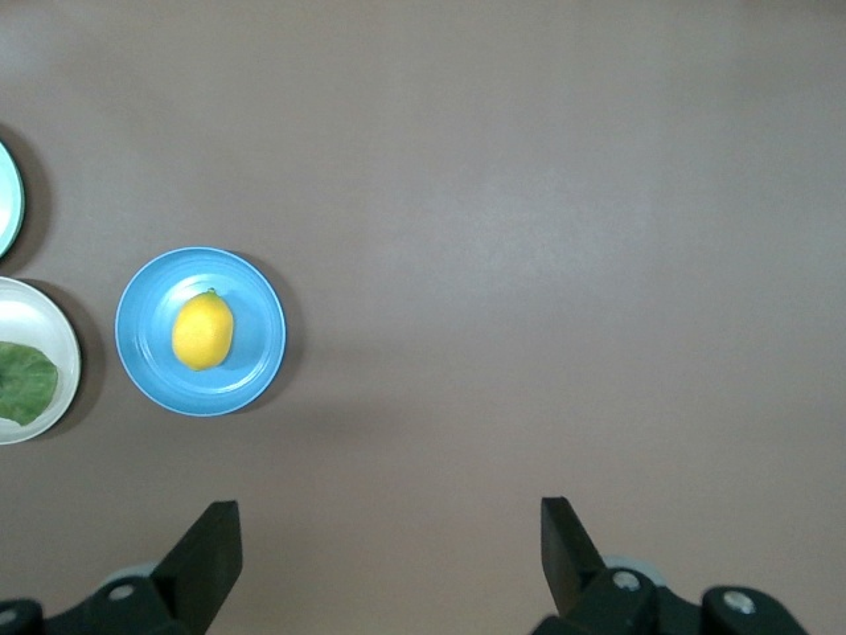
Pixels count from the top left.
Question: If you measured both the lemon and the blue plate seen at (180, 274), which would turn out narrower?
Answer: lemon

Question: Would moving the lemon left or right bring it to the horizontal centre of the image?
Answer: right

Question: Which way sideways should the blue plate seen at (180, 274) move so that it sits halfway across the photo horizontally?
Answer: right

